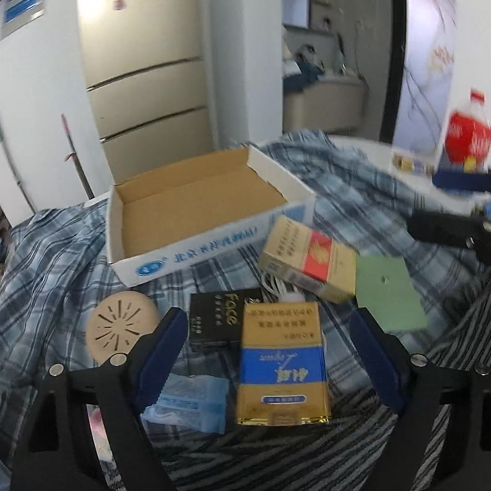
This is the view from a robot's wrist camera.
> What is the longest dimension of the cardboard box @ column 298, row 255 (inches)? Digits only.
3.5
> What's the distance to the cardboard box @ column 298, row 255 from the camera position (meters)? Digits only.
0.207
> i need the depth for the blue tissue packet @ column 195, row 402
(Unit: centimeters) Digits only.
12.5
